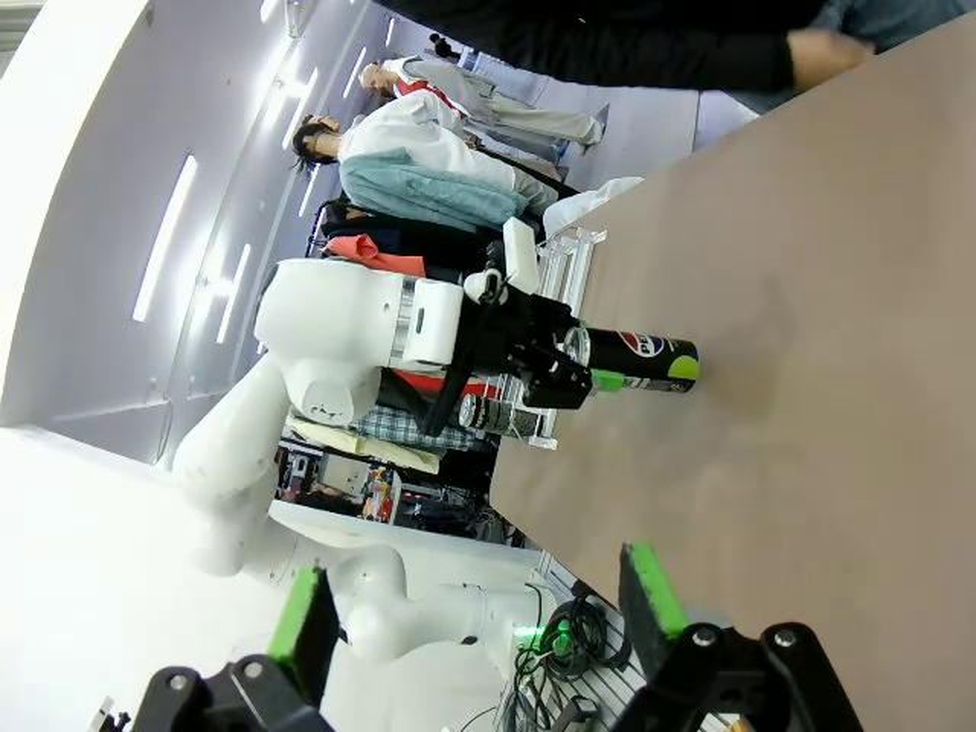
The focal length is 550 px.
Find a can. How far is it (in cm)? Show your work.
Position in the image: (626, 359)
Opposite edges: (628, 387), (634, 333)
Size in pixels = sqrt((634 - 628)^2 + (387 - 333)^2) = 54 px
Physical size: about 5.7 cm
Distance from the camera = focal length * physical size / size in pixels = 550 * 5.7 / 54 = 58.1 cm
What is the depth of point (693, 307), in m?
0.612
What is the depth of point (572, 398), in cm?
51.1
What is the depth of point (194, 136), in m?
3.002
